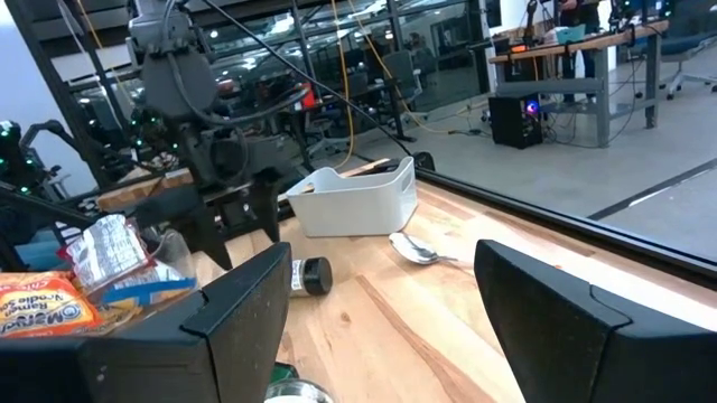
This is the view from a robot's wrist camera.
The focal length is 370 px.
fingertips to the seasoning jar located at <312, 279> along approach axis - 27 centimeters
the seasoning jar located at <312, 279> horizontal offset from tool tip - left by 6 centimeters
